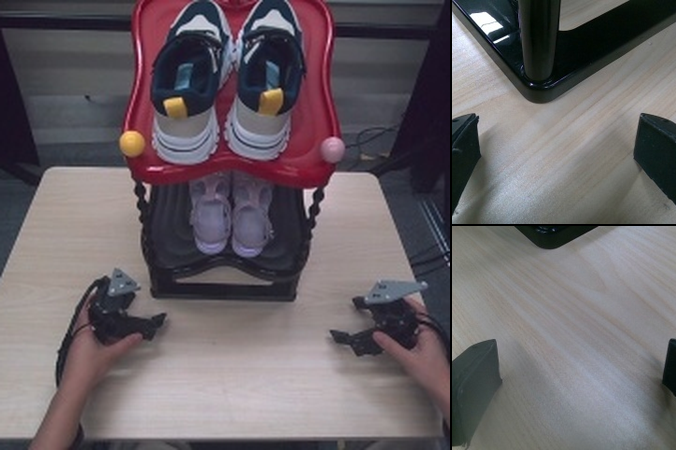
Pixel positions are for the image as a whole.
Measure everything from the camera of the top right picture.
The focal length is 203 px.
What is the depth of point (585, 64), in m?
0.115
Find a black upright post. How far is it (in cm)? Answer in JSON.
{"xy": [539, 37], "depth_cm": 8.4}
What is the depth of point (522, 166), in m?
0.100
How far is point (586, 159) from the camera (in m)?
0.101
